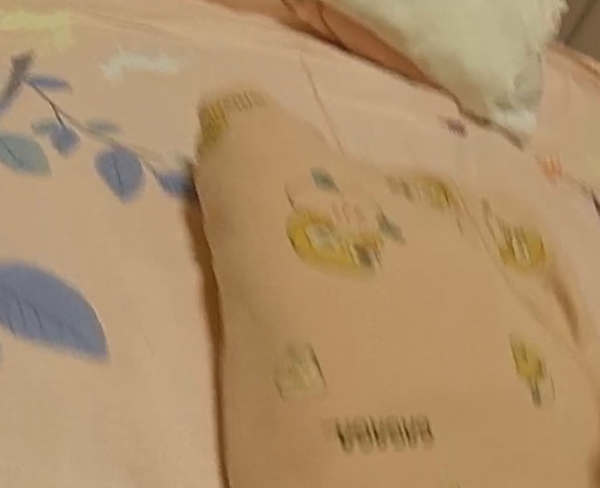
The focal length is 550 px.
Depth of the surface at 345,327 from the viewer (centimeters)? Answer: 15.9 cm or so.
Estimate how far from the lens the surface at 274,378 is. Answer in centimeters. Answer: It's about 14.8 cm away.
How far is the surface at 101,58 from where the picture was taken (centimeters)? Answer: It's 34.6 cm away.
Say the depth of the surface at 30,375. Answer in centimeters. Answer: About 15.1 cm.
Give me the direct distance from the surface at 101,58 to the surface at 328,167. Answer in centimeters. Answer: I'd say 22.4 cm.
Measure the straight-line distance from the surface at 30,375 to the surface at 274,378. Answer in centimeters. Answer: Close to 7.6 cm.
